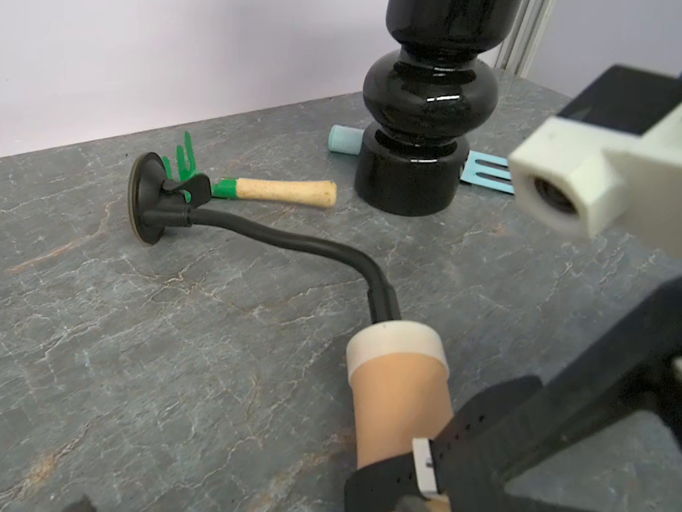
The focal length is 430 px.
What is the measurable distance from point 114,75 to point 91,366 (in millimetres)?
352

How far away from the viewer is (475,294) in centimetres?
34.9

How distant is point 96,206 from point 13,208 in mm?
77

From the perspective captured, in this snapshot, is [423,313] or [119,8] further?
[119,8]

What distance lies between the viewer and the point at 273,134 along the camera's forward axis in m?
0.51

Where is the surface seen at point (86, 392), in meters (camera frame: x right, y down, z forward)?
(-0.151, 0.076, 0.229)

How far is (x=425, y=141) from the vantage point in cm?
38.5

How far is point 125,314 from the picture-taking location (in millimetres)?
278

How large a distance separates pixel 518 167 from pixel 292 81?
48.9 centimetres

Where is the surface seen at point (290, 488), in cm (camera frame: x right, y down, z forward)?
(-2.6, 11.0, 21.6)

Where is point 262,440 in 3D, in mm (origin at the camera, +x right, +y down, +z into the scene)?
(-43, 95, 232)

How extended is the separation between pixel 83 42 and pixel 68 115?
0.247 feet

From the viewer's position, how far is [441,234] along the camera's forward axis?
40.2 centimetres

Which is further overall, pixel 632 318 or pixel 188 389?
pixel 188 389

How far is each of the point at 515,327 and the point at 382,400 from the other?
0.519ft

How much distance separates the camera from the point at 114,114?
1.558 feet

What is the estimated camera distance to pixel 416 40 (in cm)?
34.9

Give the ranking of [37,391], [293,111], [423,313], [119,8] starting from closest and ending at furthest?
[37,391]
[423,313]
[119,8]
[293,111]

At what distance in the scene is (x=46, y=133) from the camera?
440 millimetres

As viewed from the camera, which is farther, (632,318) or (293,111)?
(293,111)

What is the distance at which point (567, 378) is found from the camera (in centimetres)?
12.4

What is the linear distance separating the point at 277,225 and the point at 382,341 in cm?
18.6

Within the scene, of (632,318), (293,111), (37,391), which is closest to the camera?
(632,318)
